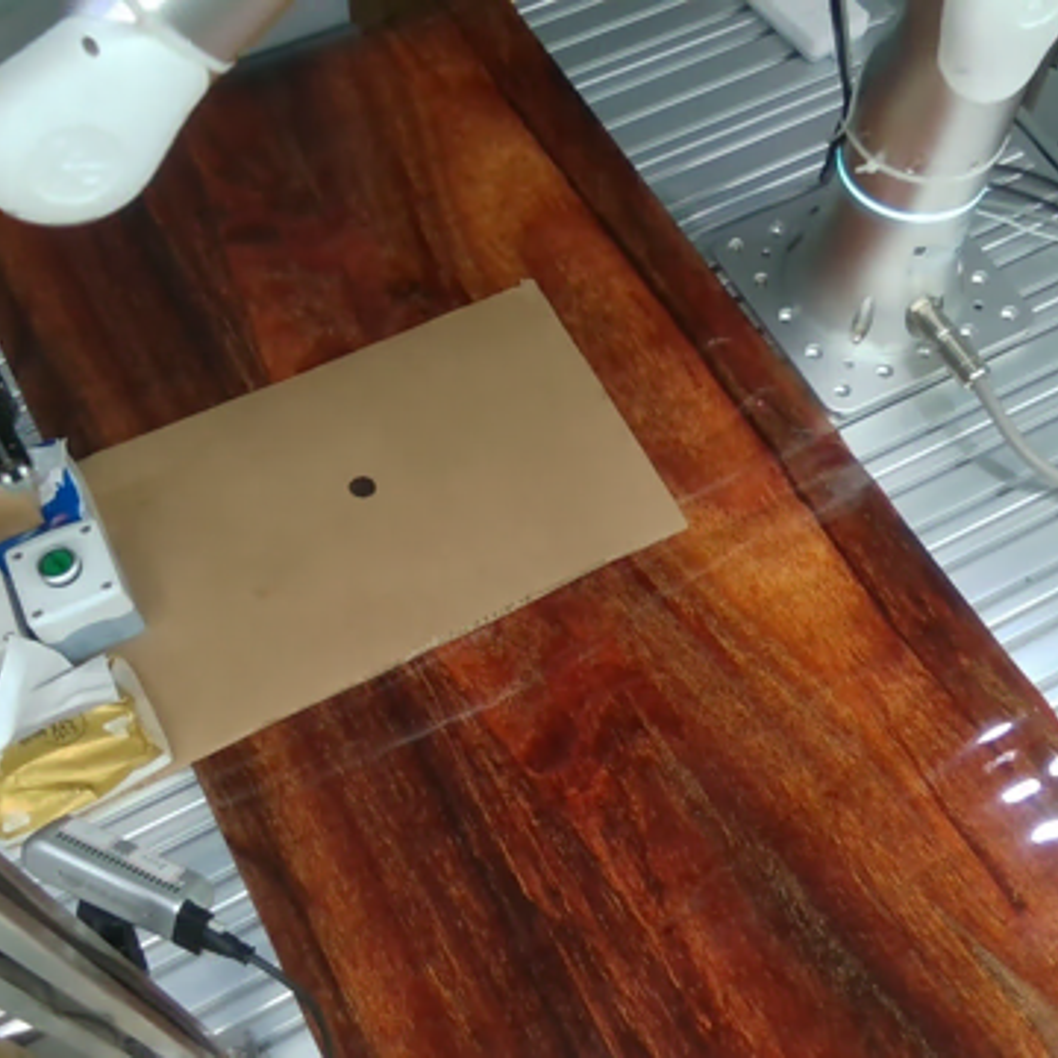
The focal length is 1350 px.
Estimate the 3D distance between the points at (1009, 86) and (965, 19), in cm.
10.0
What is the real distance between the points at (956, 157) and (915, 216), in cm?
6.7
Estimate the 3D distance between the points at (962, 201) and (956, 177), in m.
0.038
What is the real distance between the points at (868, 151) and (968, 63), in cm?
12.8
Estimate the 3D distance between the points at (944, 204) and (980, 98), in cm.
11.2
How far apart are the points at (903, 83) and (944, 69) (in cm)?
4.2
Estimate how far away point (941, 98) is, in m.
0.970
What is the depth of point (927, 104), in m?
0.981
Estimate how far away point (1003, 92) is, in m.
0.975
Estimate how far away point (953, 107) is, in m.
0.975
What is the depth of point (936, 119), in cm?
98.9
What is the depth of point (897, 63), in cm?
97.9
